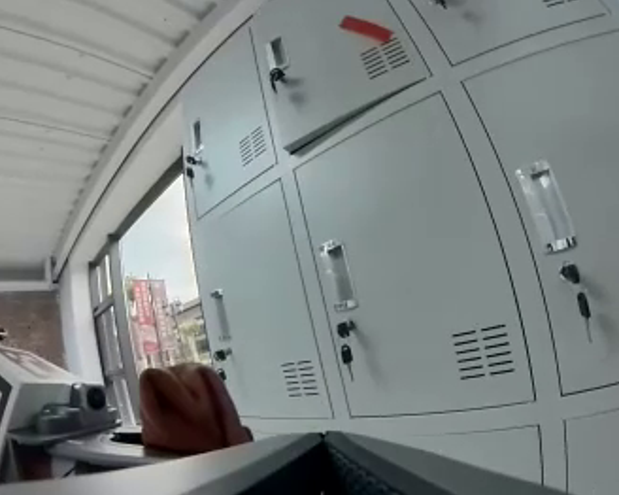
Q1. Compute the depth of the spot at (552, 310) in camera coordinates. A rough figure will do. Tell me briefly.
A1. 0.26 meters.

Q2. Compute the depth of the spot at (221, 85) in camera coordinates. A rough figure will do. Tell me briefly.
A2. 0.66 meters.

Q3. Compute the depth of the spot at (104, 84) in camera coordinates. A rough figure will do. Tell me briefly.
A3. 1.57 meters.

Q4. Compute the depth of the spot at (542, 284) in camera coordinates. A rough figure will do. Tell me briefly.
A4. 0.27 meters.

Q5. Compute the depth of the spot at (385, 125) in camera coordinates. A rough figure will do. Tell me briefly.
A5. 0.40 meters.

